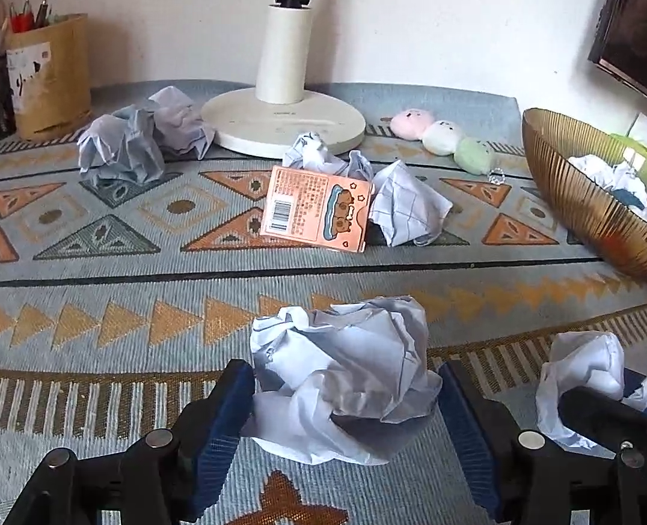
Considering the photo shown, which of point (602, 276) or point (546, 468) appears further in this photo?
point (602, 276)

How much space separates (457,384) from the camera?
0.095 metres

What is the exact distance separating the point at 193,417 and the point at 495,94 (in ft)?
1.743

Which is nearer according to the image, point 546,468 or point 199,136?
point 546,468

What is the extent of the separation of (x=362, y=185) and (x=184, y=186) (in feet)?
0.417

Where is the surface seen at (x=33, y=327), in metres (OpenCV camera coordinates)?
(-0.145, 0.031, 0.141)

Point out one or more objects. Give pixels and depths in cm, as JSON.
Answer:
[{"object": "paper ball", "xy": [346, 375], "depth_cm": 9.7}]

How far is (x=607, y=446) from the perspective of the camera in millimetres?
91

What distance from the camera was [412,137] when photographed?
34.3cm

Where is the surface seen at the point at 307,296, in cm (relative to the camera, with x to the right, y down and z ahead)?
(-0.8, 1.7, 18.6)

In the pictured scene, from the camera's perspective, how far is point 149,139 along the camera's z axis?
212 millimetres

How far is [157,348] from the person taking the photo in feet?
0.490

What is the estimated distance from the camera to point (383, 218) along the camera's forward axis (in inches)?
7.84

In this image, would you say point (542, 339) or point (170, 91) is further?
point (170, 91)

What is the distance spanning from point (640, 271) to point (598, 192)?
83mm

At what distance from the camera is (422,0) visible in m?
0.345

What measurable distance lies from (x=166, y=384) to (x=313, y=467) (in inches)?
2.68

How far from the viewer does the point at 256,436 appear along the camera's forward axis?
0.095m
